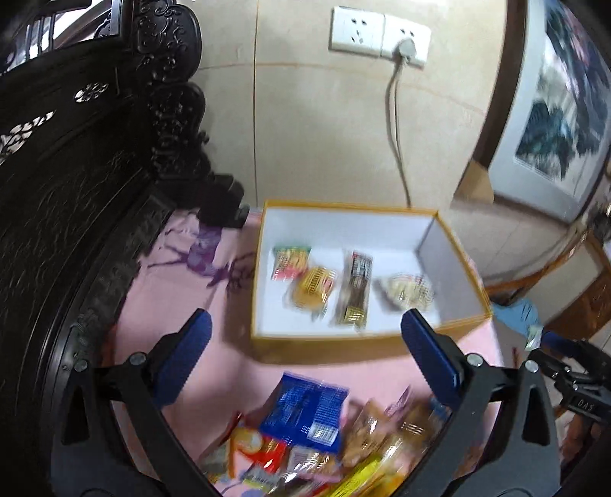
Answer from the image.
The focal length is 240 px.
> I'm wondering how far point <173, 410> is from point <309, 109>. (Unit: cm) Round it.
54 centimetres.
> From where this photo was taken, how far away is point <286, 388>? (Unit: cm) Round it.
26 centimetres.
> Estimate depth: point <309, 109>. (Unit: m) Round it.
0.38 metres.
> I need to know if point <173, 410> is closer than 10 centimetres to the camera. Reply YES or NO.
NO.
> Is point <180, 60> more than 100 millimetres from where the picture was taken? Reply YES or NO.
YES.
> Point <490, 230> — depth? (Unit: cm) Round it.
55 centimetres.
